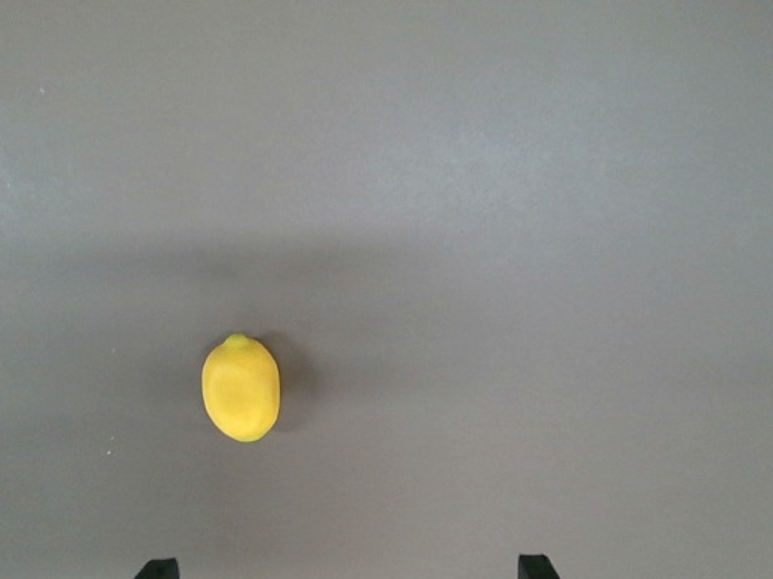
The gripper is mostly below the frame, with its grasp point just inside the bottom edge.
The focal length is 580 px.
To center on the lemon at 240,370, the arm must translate left.
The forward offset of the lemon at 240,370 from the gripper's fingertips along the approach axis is 293mm.
